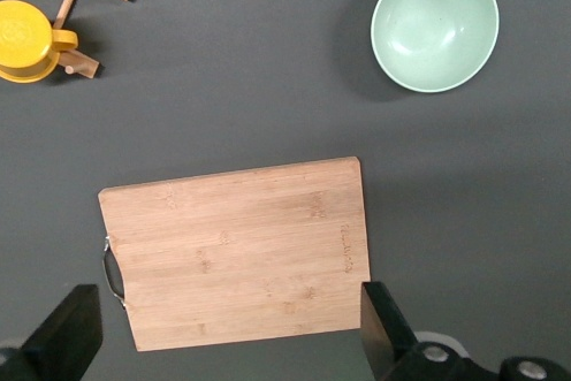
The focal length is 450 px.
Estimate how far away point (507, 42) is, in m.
0.525
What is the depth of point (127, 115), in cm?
55.4
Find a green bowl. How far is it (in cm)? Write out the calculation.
Location: (434, 25)
Edges: (371, 27), (499, 27)
Span in the image = 499 - 371 = 128 px
Real span ≈ 13.4 cm
Distance from the camera = focal length × real span / span in the image = 450 × 13.4 / 128 = 47.1 cm
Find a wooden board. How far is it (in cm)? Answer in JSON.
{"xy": [235, 254], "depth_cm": 58.2}
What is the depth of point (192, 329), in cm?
61.1
